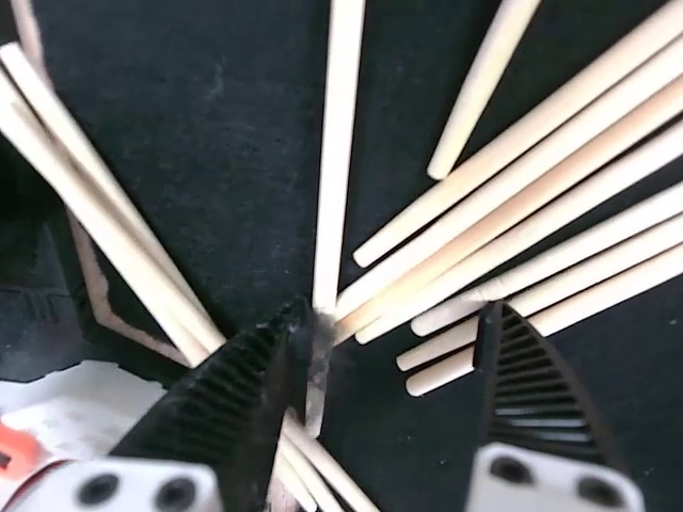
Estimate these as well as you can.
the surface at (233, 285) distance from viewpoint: 12.3 cm.
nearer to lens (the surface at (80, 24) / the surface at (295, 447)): The surface at (80, 24).
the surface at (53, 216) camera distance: 11.6 cm.
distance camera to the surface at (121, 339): 13.7 cm.
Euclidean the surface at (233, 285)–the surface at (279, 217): 2.4 cm.
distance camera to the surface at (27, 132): 9.8 cm.
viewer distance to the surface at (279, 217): 11.2 cm.
